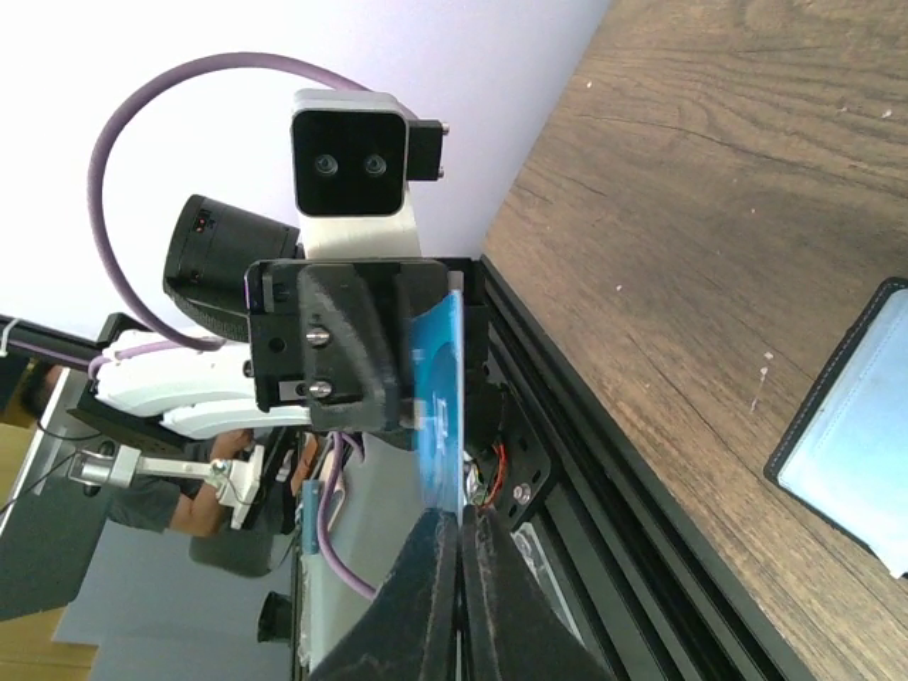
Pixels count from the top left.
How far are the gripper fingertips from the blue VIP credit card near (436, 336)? 0.050 m
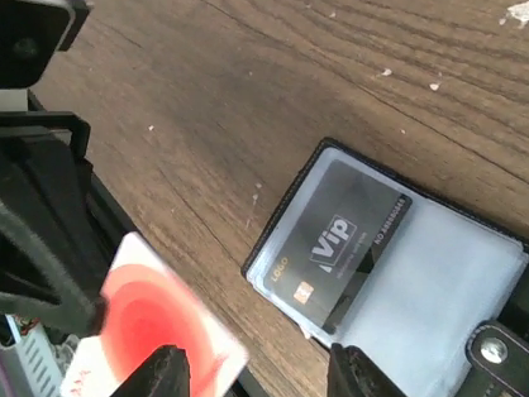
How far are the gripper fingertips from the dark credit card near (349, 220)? 0.187 m
